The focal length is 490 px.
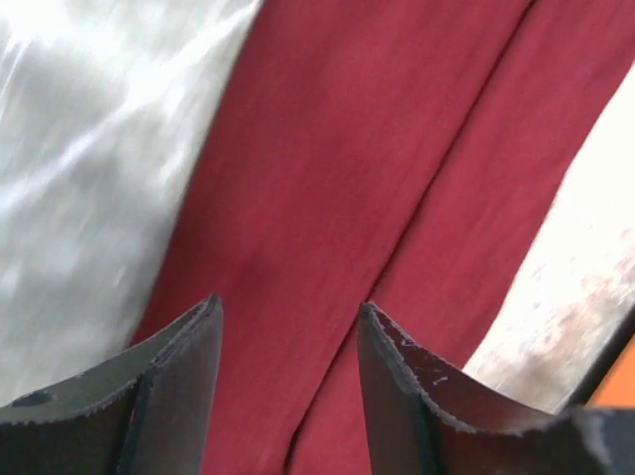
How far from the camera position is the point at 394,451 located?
3.23 inches

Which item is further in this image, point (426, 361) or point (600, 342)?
point (600, 342)

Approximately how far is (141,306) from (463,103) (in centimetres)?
17.1

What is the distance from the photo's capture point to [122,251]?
0.565 ft

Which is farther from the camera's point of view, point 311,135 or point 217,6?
point 311,135

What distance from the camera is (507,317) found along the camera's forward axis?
0.37m

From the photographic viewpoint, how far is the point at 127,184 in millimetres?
164

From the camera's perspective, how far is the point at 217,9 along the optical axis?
15.9cm

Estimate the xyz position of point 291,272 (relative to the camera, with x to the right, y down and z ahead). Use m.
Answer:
(-0.011, 0.016, 0.217)

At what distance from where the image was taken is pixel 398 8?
7.61 inches

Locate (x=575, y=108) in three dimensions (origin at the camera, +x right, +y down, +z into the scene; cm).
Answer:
(15.1, -7.6, 29.1)

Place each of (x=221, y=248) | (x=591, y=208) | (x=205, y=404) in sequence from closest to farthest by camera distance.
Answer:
(x=205, y=404), (x=221, y=248), (x=591, y=208)

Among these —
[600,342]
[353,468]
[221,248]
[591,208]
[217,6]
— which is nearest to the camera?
[217,6]

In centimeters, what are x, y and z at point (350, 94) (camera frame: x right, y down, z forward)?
(1.3, -5.6, 19.6)

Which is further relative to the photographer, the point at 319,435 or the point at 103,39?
the point at 319,435

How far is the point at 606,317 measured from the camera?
0.50m

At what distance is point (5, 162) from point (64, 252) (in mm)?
34

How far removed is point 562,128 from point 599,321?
11.15 inches

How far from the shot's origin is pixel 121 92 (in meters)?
0.15

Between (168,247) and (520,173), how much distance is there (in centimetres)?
20.5

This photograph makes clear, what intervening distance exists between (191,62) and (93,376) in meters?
0.11

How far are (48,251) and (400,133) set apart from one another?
14.8 cm

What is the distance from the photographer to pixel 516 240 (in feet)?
1.02
